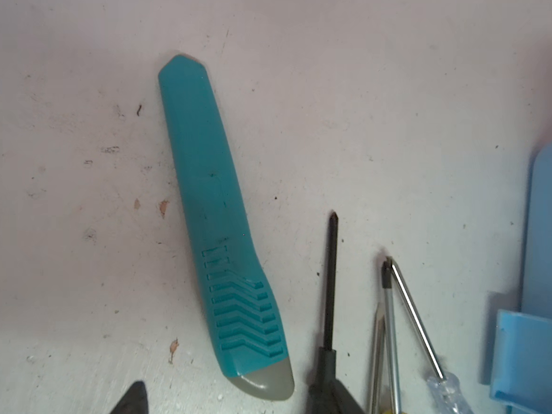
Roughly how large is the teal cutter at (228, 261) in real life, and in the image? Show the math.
True size ≈ 15.6 cm
Opposite edges: (177, 55), (263, 398)
Size in the image = √((263 − 177)² + (398 − 55)²) = 354 px
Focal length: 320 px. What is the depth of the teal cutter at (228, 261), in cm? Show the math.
Depth = focal length × true size ÷ size in the image = 320 × 15.6 ÷ 354 = 14.1 cm
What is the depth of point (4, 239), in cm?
13.9
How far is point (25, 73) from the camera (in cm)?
14.4
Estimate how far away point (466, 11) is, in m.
0.197
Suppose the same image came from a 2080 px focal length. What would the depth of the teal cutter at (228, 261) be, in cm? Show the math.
Depth = focal length × true size ÷ size in the image = 2080 × 15.6 ÷ 354 = 91.7 cm
